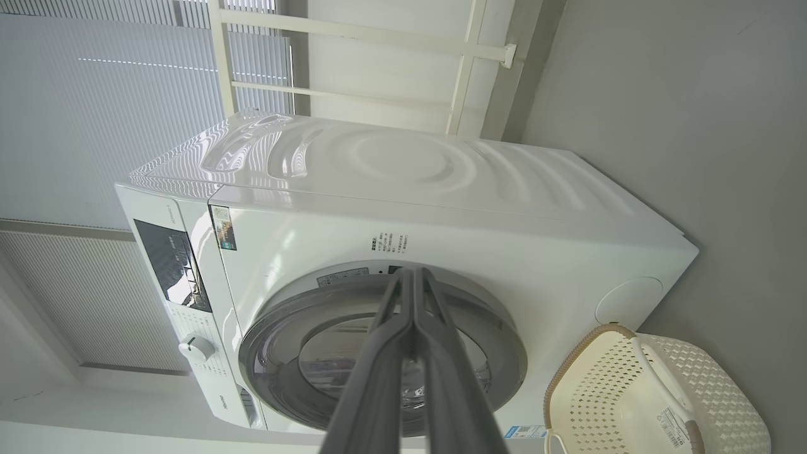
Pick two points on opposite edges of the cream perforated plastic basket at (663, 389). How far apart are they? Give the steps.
True size ≈ 28.4 cm
Endpoints: (548, 389), (739, 389)
Size in pixels = 739 − 548 = 191 px
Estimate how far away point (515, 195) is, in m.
0.515
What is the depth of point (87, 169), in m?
1.357
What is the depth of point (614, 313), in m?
0.514
